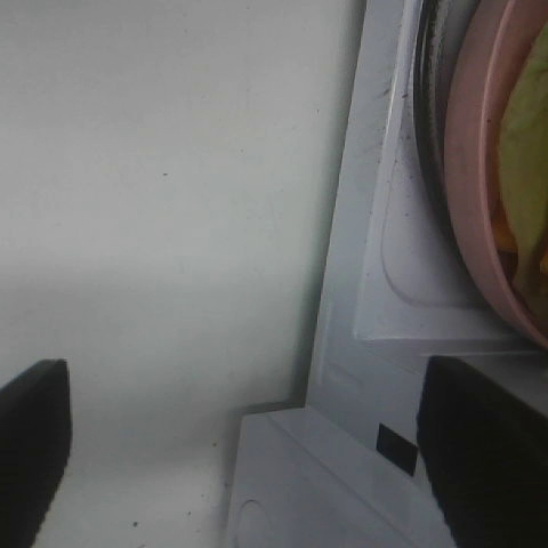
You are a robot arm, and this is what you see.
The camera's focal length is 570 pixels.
**How far ahead of the fingertips is the pink plate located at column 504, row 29, measured along the gripper's pointing direction in cm?**
12.7 cm

**To grab the pink plate, do I steer left or right?**
right

**What vertical correction in the tool frame aligns the tool tip with the pink plate in cm?**
7.3 cm up

